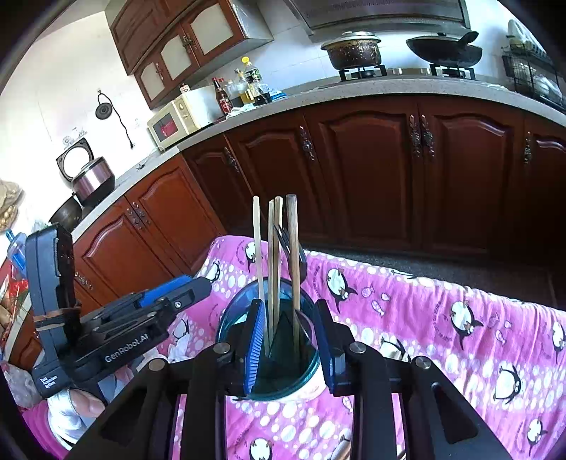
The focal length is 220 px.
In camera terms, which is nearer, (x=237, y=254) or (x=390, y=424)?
(x=390, y=424)

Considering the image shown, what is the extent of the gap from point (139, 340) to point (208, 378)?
0.071 meters

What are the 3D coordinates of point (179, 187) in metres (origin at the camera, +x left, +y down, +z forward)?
(0.606, -0.366, 1.107)

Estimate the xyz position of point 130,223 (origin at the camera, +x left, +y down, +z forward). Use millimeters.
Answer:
(781, -143, 898)

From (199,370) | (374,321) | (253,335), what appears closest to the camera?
(199,370)

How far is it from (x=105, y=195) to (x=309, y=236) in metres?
1.119

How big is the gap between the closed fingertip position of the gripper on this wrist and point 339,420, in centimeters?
20.2

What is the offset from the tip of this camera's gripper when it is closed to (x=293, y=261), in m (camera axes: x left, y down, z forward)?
(-0.005, -0.028, 0.052)

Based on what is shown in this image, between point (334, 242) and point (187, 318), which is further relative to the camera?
point (334, 242)

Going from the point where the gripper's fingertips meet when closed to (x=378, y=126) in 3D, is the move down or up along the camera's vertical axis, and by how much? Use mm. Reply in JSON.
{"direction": "up", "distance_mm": 443}

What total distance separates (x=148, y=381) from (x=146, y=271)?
3.862 ft

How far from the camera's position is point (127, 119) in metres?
1.086

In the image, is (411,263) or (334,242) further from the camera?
(334,242)

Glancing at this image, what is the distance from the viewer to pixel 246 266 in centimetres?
42.6

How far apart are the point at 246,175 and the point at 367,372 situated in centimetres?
105.1

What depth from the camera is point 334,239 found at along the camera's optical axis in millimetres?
1065

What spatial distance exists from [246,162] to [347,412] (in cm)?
99.2

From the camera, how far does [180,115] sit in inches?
42.11

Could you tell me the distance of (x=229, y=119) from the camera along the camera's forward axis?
0.787 metres

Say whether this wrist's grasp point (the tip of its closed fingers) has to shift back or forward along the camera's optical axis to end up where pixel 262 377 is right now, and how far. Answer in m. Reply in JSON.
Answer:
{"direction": "forward", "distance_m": 0.068}

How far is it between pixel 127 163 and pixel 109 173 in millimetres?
496

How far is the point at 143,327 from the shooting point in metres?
0.104

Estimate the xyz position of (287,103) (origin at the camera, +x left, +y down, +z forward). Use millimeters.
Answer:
(-8, -521, 639)

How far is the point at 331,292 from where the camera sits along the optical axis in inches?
12.59

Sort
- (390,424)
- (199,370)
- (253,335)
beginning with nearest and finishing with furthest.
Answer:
1. (390,424)
2. (199,370)
3. (253,335)

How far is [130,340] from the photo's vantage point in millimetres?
97

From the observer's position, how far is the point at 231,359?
78mm
